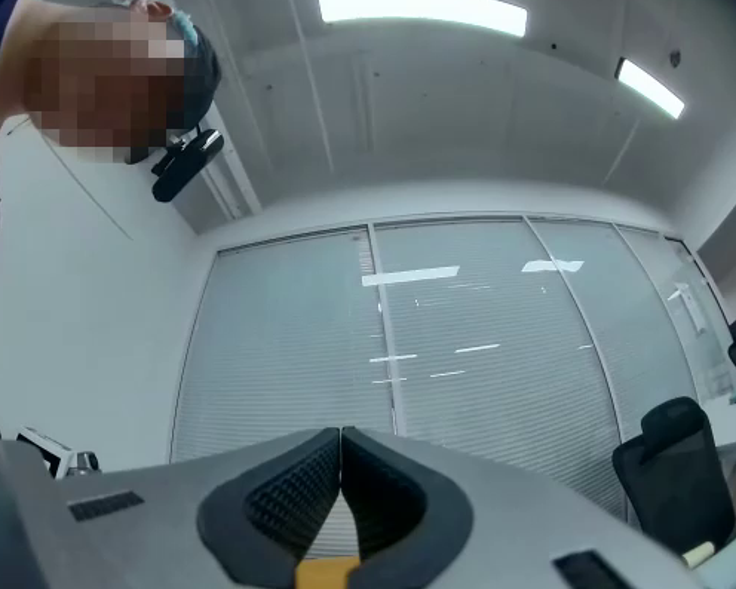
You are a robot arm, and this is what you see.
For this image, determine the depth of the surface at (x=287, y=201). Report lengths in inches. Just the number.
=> 62.7
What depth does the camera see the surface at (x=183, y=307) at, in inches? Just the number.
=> 43.0
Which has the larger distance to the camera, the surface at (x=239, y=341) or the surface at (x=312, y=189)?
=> surface at (x=312, y=189)
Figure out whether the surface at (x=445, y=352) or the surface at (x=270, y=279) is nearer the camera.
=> surface at (x=445, y=352)
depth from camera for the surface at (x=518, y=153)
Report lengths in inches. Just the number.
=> 78.0
